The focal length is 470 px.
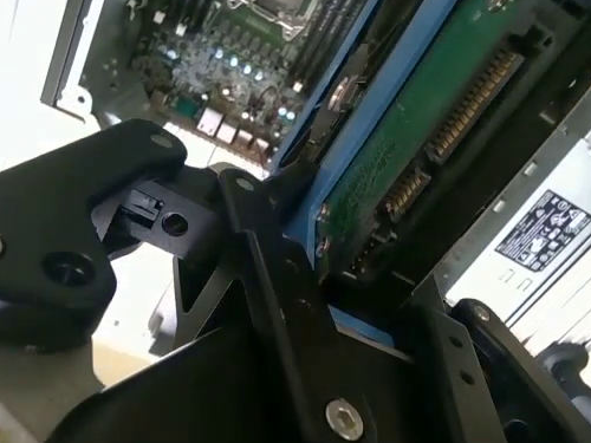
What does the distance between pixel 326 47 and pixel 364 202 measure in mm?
366

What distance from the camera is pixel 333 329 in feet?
0.272

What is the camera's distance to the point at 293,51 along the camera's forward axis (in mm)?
445

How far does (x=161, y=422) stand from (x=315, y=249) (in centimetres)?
6.8

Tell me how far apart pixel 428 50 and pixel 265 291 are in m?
0.074

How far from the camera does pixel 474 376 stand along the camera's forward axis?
9.1 cm

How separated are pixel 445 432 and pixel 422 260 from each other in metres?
0.040

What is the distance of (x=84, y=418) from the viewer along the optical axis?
0.059 metres

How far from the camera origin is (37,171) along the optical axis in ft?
0.276

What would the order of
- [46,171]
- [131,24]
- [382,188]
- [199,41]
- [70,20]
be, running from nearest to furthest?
1. [46,171]
2. [382,188]
3. [70,20]
4. [131,24]
5. [199,41]

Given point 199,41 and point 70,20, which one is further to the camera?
point 199,41

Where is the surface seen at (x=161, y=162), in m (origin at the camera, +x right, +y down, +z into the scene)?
(-0.029, -0.013, 0.104)

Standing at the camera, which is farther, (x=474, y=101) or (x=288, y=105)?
(x=288, y=105)

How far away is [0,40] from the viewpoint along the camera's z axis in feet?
1.541

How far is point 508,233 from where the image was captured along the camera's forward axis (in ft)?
1.207

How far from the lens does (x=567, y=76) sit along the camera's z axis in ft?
0.286

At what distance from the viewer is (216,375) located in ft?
0.240

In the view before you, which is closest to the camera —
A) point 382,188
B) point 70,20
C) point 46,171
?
point 46,171

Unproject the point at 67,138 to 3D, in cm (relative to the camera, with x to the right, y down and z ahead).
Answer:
(-16.0, -5.8, 33.5)

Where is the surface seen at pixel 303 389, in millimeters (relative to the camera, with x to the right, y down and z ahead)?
(1, 24, 67)

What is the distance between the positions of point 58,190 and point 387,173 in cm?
6.8

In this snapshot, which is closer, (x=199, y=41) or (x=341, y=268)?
(x=341, y=268)
